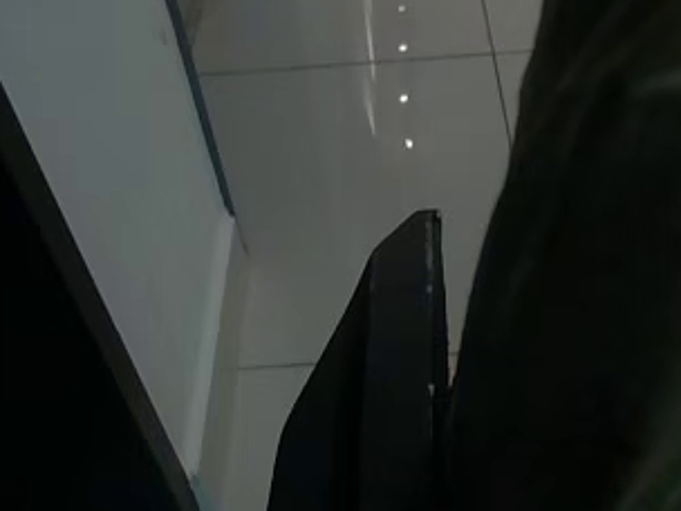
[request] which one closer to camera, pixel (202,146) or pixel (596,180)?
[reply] pixel (596,180)
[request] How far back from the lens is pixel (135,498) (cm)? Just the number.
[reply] 86.5
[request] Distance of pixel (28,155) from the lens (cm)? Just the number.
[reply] 57.8
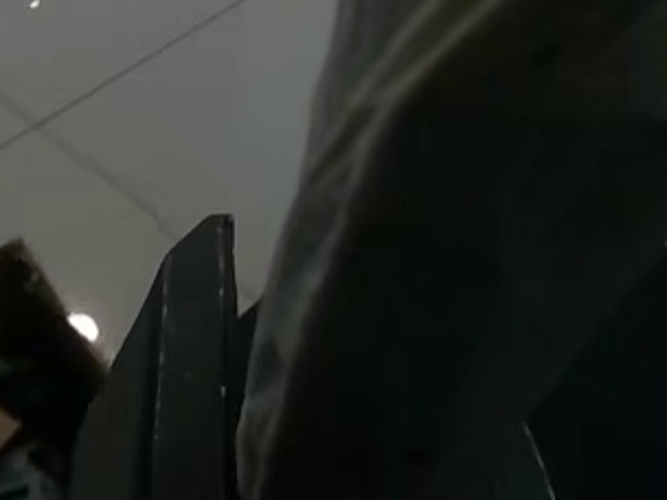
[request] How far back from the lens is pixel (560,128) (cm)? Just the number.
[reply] 6.1
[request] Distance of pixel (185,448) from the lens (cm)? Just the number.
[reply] 7.1
